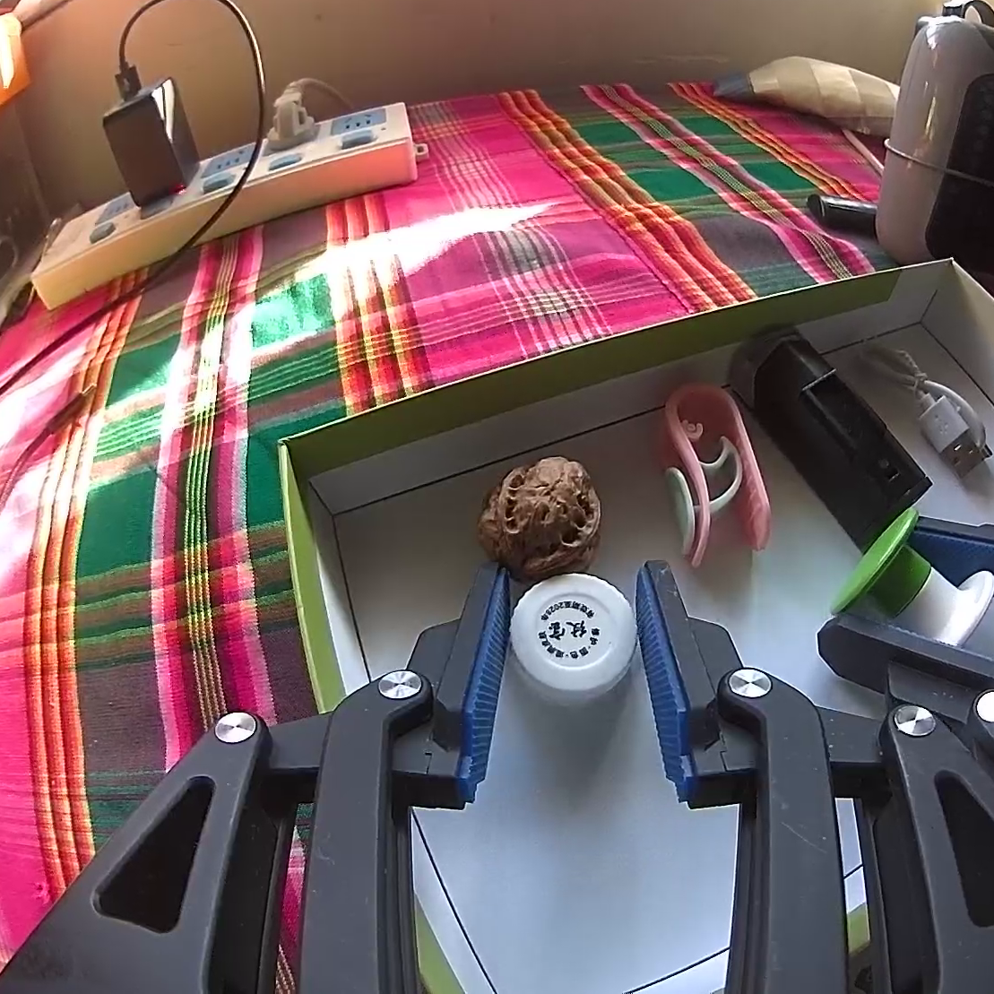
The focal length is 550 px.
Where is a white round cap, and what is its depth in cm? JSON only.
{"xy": [572, 627], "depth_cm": 10.9}
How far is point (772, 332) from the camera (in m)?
0.16
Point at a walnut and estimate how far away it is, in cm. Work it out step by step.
Location: (537, 526)
Endpoints: (477, 533), (600, 506)
Apparent size = sqrt((600 - 477)^2 + (533 - 506)^2) = 126 px
True size ≈ 2.8 cm
Distance = focal length * true size / apparent size = 550 * 2.8 / 126 = 12.2 cm
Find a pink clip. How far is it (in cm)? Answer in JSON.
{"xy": [702, 413], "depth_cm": 14.8}
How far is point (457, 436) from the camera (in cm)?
14.0
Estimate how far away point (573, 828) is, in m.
0.10
